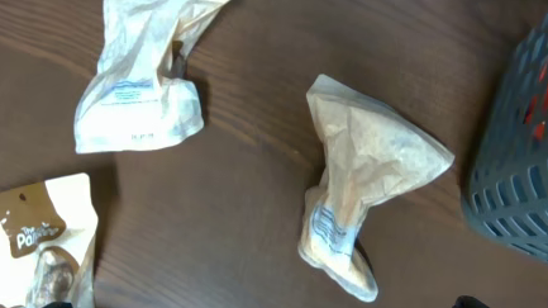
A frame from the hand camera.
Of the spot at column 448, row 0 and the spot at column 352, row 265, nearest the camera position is the spot at column 352, row 265.
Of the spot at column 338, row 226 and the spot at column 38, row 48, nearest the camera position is the spot at column 338, row 226.
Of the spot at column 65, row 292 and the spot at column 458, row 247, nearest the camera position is the spot at column 65, row 292.
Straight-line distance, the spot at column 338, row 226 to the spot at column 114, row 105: 23.4 centimeters.
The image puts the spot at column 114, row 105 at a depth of 38.3 centimeters.
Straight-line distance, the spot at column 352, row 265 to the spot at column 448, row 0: 32.7 centimeters.
